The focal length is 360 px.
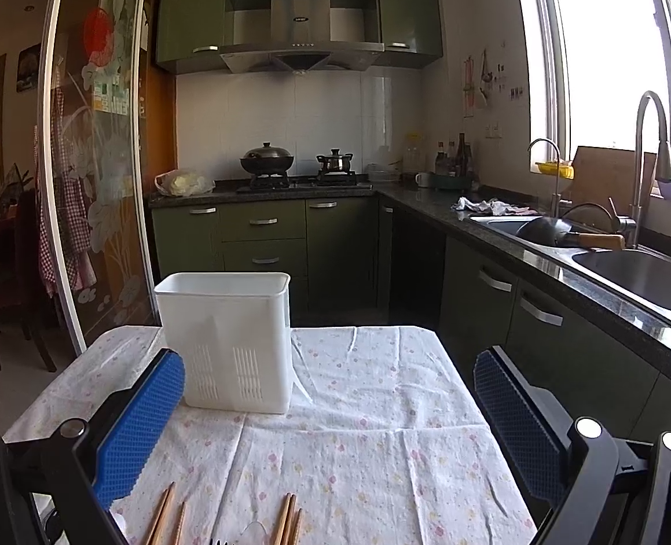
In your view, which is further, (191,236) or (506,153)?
(191,236)

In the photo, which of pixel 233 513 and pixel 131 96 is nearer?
pixel 233 513

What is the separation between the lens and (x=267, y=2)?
180.6 centimetres

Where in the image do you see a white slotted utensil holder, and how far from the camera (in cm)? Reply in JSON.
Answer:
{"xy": [227, 339], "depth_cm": 35.4}

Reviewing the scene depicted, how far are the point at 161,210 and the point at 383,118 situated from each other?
1577 mm

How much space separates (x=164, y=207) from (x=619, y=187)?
2.051 meters

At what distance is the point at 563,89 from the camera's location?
1189 mm

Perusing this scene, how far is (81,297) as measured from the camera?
1108 millimetres

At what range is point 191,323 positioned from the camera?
34.9cm

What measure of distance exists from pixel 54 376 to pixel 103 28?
69.29 inches

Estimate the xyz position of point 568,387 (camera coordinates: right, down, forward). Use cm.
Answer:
(41.7, 21.2, 51.7)

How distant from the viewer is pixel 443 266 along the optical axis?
110.7 cm

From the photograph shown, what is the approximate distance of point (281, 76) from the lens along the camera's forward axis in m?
2.115

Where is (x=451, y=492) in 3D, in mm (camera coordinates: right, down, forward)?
(109, 206, 274)

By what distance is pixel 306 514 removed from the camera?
26.1 centimetres

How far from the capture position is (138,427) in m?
0.079

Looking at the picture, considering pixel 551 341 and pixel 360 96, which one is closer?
pixel 551 341

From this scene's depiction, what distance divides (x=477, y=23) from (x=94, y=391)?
2171 mm

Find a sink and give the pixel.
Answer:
(647, 272)
